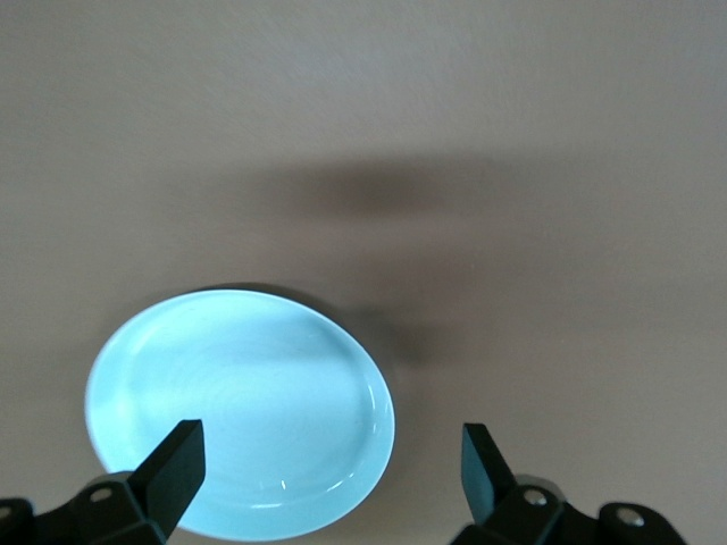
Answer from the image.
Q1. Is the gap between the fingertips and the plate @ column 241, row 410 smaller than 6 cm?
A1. no

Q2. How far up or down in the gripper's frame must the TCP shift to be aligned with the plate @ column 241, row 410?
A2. 4.4 cm down

